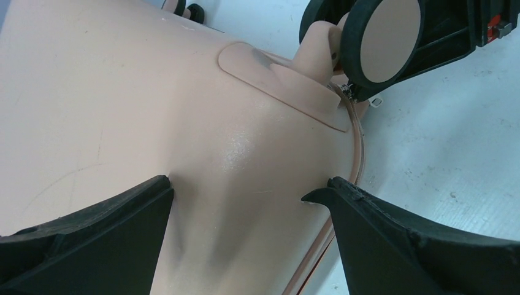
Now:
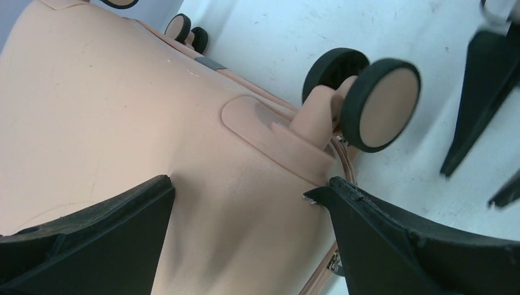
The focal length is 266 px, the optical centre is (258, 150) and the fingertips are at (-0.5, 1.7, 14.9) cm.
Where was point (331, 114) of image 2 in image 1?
[330, 49]
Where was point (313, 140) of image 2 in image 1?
[314, 75]
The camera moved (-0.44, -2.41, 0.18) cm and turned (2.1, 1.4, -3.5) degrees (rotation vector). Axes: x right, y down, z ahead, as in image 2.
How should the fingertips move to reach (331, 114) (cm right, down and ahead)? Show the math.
Same point in image 1: (330, 49)
Lens distortion: small
Without the rotation = (330, 49) rotated by (-2.1, -1.4, 3.5) degrees = (328, 65)
Parallax in y = 65 - 114 = -49 px
Pixels from centre = 65 - 150 = -85 px
Depth = (focal length * move down - pixels from centre * move ahead) / parallax = (266 * (-2.41) - (-85) * 0.18) / (-49) = (-641.06 - (-15.3)) / (-49) = -625.76 / (-49) = 12.8 cm
Right of the camera = (x - centre x) * depth / focal length = (331 - 258) * 12.8 / 266 = 3.5 cm
Down from the camera = (y - centre y) * depth / focal length = (114 - 150) * 12.8 / 266 = -1.7 cm
From the fingertips = (right, down, depth) - fingertips = (3.5, -1.7, 12.8) - (-0.5, 1.7, 14.9) = (4.0, -3.4, -2.1) cm
Would the fingertips close on that exact spot? no
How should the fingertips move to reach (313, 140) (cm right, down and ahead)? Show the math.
Same point in image 1: (314, 75)
Lens distortion: small
Without the rotation = (314, 75) rotated by (-2.1, -1.4, 3.5) degrees = (311, 89)
Parallax in y = 89 - 140 = -51 px
Pixels from centre = 89 - 150 = -61 px
Depth = (focal length * move down - pixels from centre * move ahead) / parallax = (266 * (-2.41) - (-61) * 0.18) / (-51) = (-641.06 - (-10.98)) / (-51) = -630.08 / (-51) = 12.4 cm
Right of the camera = (x - centre x) * depth / focal length = (313 - 258) * 12.4 / 266 = 2.6 cm
Down from the camera = (y - centre y) * depth / focal length = (140 - 150) * 12.4 / 266 = -0.5 cm
From the fingertips = (right, down, depth) - fingertips = (2.6, -0.5, 12.4) - (-0.5, 1.7, 14.9) = (3.1, -2.2, -2.5) cm
Would the fingertips close on that exact spot? no
